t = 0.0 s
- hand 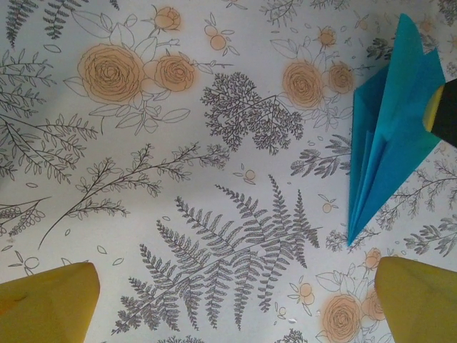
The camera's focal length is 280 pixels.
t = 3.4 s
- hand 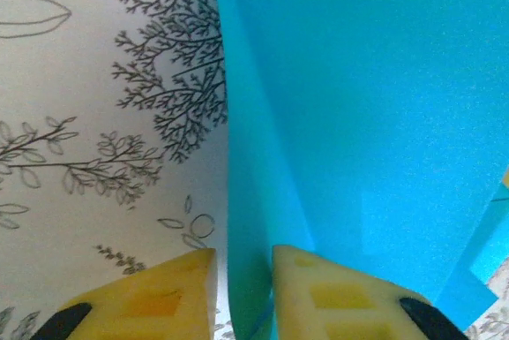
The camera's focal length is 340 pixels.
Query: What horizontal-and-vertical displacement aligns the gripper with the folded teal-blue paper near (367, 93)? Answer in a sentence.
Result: Lining the jaws up with the folded teal-blue paper near (367, 93) requires a translation of 38 millimetres right and 38 millimetres up.
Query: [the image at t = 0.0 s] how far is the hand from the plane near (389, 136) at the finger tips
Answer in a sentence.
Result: The straight-line distance between the gripper tips and the plane near (389, 136) is 210 millimetres.
